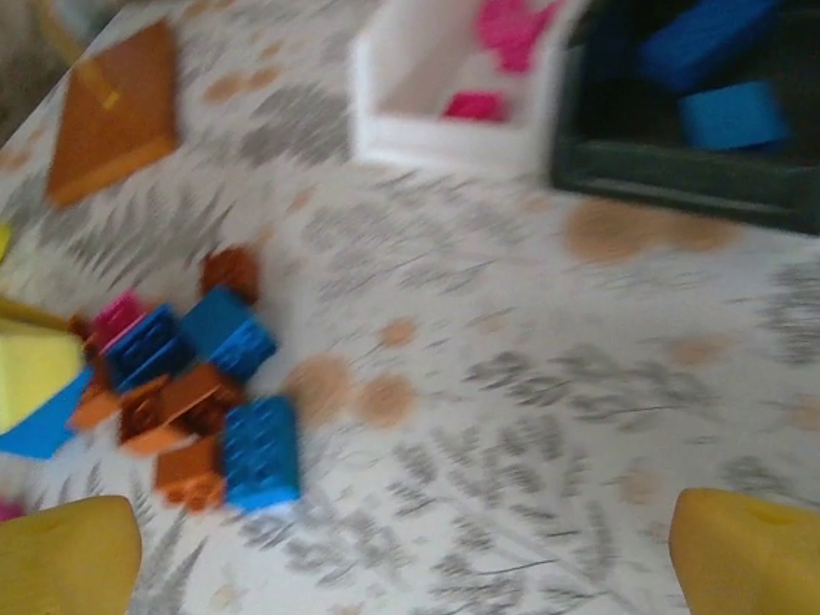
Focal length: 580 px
Quick sanity check: is the adjoining white rectangular plastic tray seen at x=418, y=53 closer than 0.52m to the end effector tips? Yes or no? -> Yes.
How far does the arm still need to advance before the fingertips are even with the black container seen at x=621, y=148? -> 0.194m.
What lateral offset separates the black container from the gripper's fingertips? -> Right 0.101m.
What is the forward (approach-axis) distance from the jaw tips to the blue brick seen at x=261, y=432? -> 0.153m.
So is the blue brick seen at x=261, y=432 left of the fingers, or right of them? -> Left.
